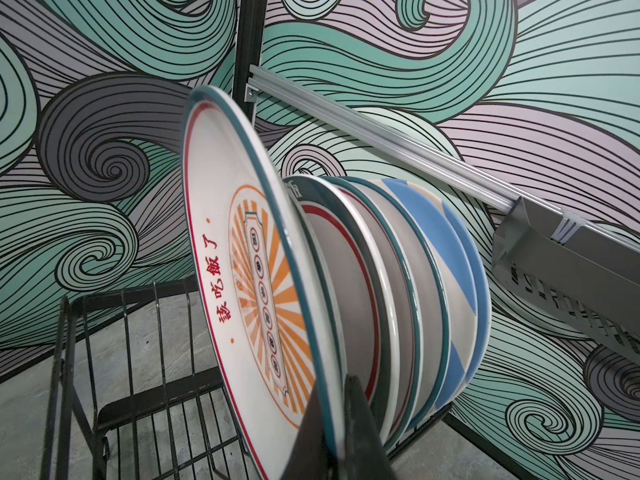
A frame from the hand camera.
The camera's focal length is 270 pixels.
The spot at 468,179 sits 14.1 inches from the camera.
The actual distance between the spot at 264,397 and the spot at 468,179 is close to 13.6 inches.
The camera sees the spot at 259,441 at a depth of 7.1 inches.
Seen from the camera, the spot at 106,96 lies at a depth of 14.4 inches.
